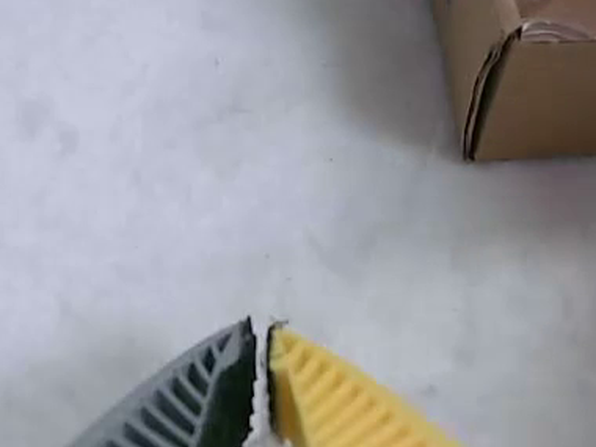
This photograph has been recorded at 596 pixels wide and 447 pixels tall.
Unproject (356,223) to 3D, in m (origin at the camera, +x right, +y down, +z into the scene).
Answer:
(0.016, 0.000, 0.190)

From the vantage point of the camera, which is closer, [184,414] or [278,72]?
[184,414]

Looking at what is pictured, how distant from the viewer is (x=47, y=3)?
23.1 cm

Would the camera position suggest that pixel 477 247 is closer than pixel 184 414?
No

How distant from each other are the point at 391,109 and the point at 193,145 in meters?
0.059

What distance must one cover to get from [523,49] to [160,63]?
0.113 m

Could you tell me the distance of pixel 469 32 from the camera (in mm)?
179

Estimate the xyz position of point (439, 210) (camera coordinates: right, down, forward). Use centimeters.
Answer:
(3.9, -0.3, 19.2)

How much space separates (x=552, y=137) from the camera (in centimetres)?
18.2

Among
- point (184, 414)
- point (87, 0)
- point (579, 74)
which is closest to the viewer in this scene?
point (184, 414)

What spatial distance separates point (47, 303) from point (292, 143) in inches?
3.11

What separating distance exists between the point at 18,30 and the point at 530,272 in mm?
172

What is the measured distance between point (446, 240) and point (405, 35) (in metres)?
0.073

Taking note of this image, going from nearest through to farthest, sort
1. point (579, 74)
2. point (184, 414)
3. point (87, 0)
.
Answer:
1. point (184, 414)
2. point (579, 74)
3. point (87, 0)

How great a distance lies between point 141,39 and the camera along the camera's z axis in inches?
8.78

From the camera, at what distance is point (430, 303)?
179mm

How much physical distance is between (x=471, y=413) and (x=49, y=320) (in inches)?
4.16

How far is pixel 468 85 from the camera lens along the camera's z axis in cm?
18.6

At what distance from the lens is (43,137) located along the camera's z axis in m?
0.206

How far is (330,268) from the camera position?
0.184 meters

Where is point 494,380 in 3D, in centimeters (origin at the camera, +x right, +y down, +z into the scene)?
(4.7, 3.8, 16.9)

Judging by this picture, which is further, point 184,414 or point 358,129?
point 358,129

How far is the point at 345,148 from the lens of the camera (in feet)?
0.663
